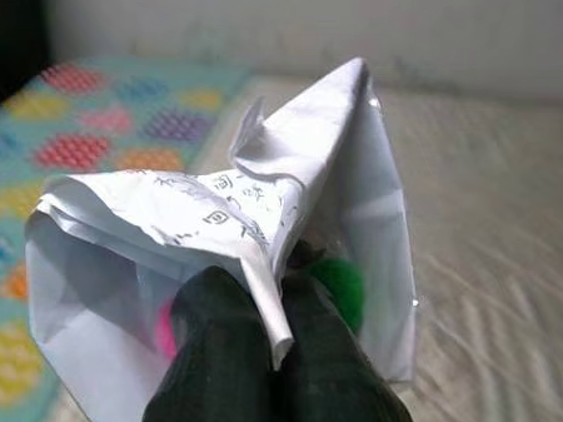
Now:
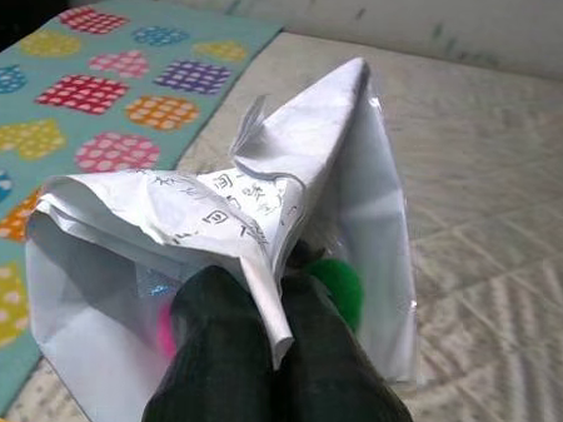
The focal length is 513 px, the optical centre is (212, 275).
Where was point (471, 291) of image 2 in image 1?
[442, 312]
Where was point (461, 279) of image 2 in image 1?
[432, 301]
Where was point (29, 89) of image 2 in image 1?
[19, 149]
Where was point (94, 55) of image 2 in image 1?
[79, 113]
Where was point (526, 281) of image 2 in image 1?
[493, 297]
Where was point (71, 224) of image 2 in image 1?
moved
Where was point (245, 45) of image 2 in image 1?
[220, 91]
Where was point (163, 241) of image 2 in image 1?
moved
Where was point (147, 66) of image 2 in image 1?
[130, 120]
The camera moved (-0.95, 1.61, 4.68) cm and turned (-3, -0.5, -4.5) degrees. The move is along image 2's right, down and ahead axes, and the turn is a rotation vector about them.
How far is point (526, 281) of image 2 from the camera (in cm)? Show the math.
Same point in image 1: (493, 297)
Lens distortion: small
Corrected for the turn = (493, 297) rotated by (3, 0.5, 4.5) degrees = (497, 292)
Shift in x = 497 - 526 = -29 px
Pixels from centre = 497 - 212 = 285 px
Depth = (focal length * move right - pixels from centre * move ahead) / shift = (513 * (-0.95) - 285 * 4.68) / (-29) = (-487.35 - 1333.8) / (-29) = -1821.15 / (-29) = 62.8 cm
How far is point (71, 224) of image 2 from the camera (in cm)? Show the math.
Same point in image 1: it moved, so can't triangulate
Estimated depth: about 11.0 cm
